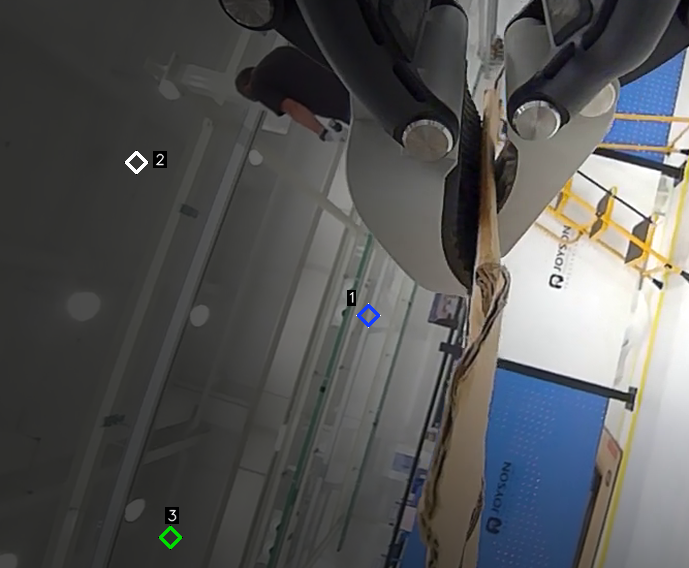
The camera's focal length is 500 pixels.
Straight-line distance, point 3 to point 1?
275cm

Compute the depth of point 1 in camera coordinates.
527cm

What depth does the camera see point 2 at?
437cm

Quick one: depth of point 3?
498cm

